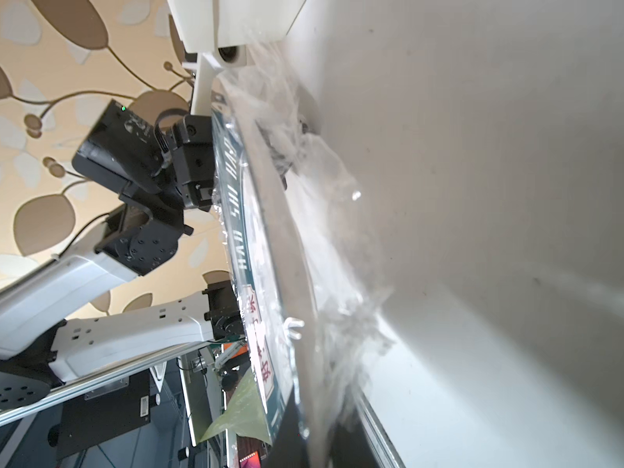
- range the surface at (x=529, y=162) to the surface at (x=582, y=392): 5 centimeters
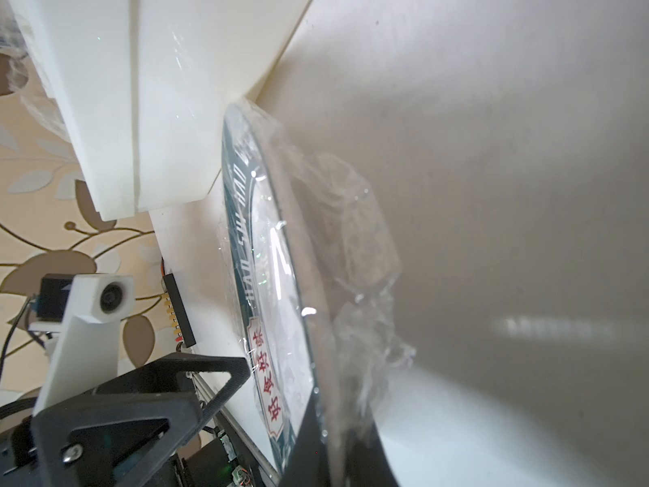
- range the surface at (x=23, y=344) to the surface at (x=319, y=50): 82 centimeters
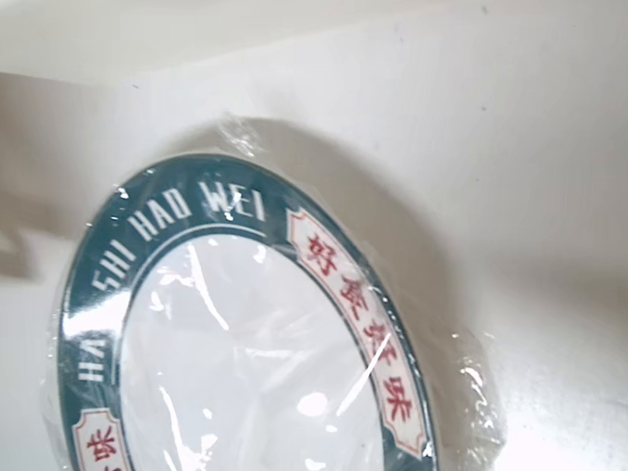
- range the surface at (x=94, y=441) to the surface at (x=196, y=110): 14 centimeters
